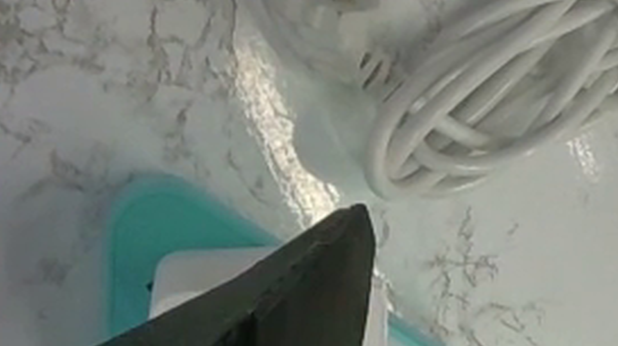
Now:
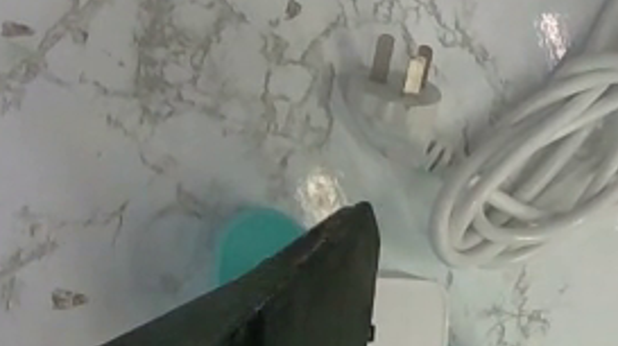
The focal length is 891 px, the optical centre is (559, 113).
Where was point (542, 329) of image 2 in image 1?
[490, 275]
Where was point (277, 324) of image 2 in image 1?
on the gripper
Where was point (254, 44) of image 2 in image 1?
out of view
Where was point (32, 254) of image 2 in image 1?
out of view
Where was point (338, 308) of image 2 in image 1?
on the gripper
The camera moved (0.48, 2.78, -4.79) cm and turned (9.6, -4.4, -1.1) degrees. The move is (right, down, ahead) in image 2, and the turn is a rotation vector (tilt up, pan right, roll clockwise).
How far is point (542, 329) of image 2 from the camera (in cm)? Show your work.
Match in image 1: (490, 275)
Lens distortion: small
Without the rotation = (490, 275) rotated by (-9.6, 4.4, 1.1) degrees = (552, 434)
Shift in y = 434 - 329 = 105 px
Pixels from centre = 434 - 113 = 321 px
Depth = (focal length * move down - pixels from centre * move ahead) / shift = (891 * 2.78 - 321 * (-4.79)) / 105 = (2476.98 - (-1537.59)) / 105 = 4014.57 / 105 = 38.2 cm
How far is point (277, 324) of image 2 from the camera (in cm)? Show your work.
Match in image 1: it moves with the camera, so can't triangulate
Depth ≈ 9.6 cm
